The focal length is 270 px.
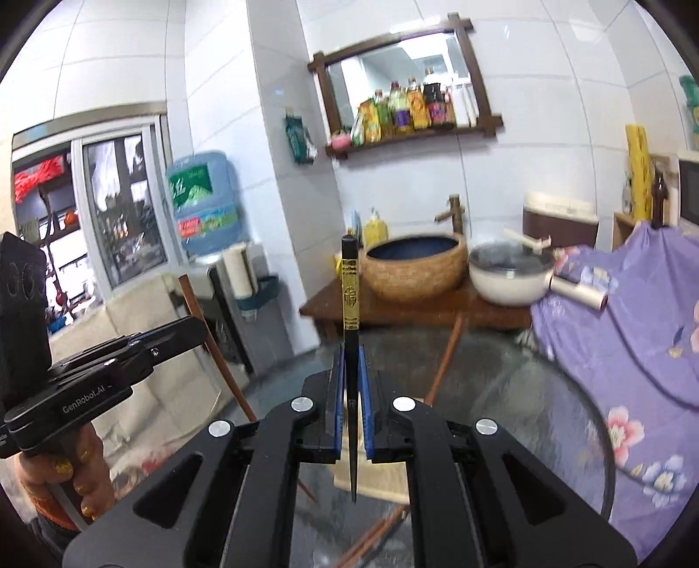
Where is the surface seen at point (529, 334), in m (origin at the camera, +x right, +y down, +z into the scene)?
(0.501, 0.146, 0.617)

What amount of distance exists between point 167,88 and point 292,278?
1172mm

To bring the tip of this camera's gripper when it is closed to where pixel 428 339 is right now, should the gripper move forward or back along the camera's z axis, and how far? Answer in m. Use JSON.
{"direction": "forward", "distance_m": 0.528}

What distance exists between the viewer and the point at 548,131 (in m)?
0.712

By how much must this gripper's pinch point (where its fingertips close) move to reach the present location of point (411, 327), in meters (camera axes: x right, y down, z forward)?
(0.172, 0.091, 0.597)

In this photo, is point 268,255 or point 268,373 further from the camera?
point 268,255

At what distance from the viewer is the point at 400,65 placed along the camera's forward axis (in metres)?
0.867

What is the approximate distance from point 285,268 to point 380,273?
411 mm

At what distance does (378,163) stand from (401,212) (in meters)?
0.244

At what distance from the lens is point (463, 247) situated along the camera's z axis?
0.823m

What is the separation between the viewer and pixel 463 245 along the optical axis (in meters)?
0.831

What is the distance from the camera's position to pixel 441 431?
0.063 meters

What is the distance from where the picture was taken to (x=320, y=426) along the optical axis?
0.231 feet

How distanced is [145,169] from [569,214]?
167.4cm

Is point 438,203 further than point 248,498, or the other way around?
point 438,203

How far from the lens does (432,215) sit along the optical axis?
1096 mm

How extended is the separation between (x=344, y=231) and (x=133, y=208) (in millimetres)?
1026

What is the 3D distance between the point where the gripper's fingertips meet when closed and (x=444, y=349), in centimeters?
53.7

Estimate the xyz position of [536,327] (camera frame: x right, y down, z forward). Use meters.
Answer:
(0.508, 0.126, 0.595)

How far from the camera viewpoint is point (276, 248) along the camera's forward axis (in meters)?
1.022

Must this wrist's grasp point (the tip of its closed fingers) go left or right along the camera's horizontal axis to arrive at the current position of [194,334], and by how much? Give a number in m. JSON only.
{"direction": "left", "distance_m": 0.096}

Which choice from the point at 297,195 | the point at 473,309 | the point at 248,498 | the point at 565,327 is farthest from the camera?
the point at 297,195

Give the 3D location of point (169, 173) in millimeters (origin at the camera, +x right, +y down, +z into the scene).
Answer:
(-680, -409, 785)

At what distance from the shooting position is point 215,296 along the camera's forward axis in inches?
33.64

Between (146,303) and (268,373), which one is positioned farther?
(146,303)

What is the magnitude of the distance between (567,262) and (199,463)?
87.8 centimetres

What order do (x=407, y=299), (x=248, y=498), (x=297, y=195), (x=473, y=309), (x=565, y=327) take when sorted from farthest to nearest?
(x=297, y=195) > (x=407, y=299) > (x=473, y=309) > (x=565, y=327) > (x=248, y=498)
